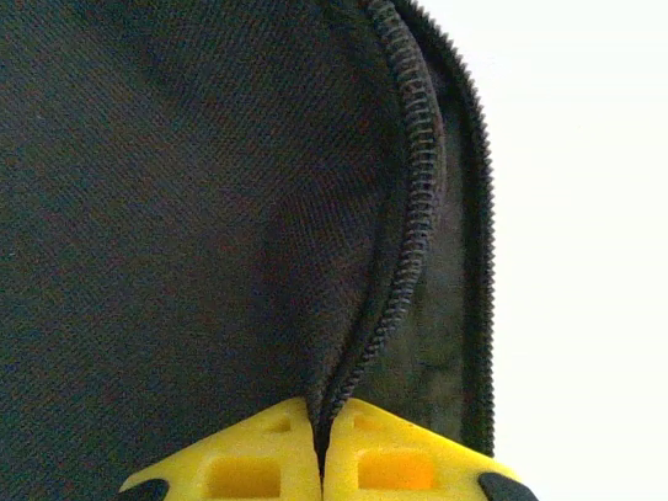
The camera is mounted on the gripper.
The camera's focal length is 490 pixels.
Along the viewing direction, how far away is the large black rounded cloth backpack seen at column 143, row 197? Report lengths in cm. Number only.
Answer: 11.8
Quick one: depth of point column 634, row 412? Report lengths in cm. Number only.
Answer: 20.4
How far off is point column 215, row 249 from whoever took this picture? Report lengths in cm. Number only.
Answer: 12.1
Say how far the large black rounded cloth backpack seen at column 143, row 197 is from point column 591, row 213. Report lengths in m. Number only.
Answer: 0.171
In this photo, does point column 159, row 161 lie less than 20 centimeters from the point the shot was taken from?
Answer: Yes.
